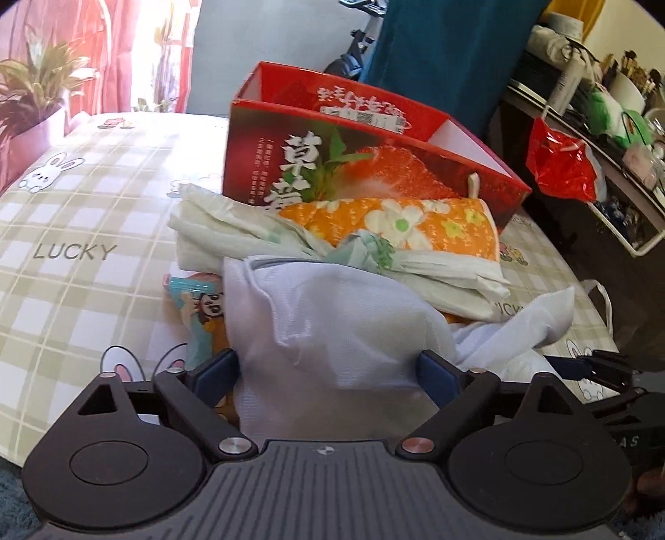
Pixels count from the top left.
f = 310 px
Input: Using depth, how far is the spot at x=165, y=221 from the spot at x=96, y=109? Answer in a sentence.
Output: The estimated distance from the spot at x=96, y=109 to the spot at x=165, y=221 is 17.3 inches.
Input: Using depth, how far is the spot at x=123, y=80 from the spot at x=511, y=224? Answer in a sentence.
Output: The estimated distance from the spot at x=511, y=224 to the spot at x=123, y=80 is 34.4 inches.
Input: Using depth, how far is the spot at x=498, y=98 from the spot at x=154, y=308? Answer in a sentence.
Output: The estimated distance from the spot at x=154, y=308 to the spot at x=498, y=98 is 26.9 inches.
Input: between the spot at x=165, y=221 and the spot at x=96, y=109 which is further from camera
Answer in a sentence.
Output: Depth comparison of the spot at x=165, y=221 and the spot at x=96, y=109: the farther is the spot at x=96, y=109.
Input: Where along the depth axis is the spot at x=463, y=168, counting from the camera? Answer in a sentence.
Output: The spot at x=463, y=168 has a depth from the camera of 9.9 inches.
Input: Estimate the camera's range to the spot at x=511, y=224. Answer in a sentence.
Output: Relative to the camera, the spot at x=511, y=224 sits at a depth of 20.1 inches.
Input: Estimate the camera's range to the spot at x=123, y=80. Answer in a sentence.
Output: The z-distance from the camera to the spot at x=123, y=80 is 18.5 inches.
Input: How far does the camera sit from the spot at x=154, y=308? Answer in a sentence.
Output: In this image, the depth of the spot at x=154, y=308 is roughly 8.2 inches.
